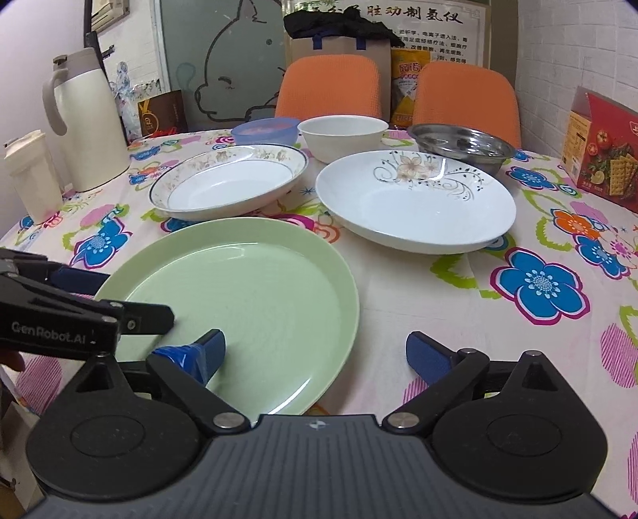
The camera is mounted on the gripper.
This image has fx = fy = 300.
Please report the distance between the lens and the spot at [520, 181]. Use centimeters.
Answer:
Roughly 32.2 centimeters from the viewpoint.
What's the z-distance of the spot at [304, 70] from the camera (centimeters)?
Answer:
That's 84.7 centimeters.
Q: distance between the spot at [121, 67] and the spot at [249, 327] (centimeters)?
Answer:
About 230.5 centimeters, straight-line.
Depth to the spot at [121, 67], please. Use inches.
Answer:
About 55.2 inches from the camera.
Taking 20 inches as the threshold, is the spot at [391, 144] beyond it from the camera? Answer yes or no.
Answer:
No
